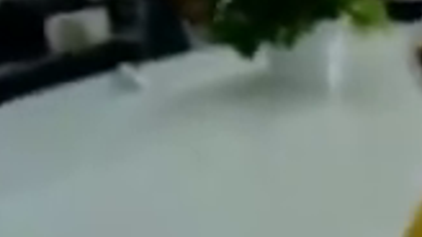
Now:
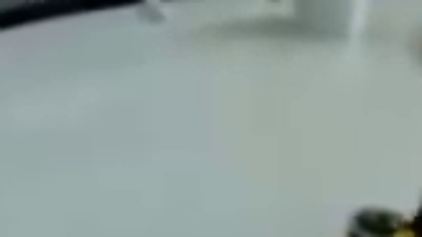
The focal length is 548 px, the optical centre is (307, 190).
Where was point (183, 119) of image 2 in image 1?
[175, 198]
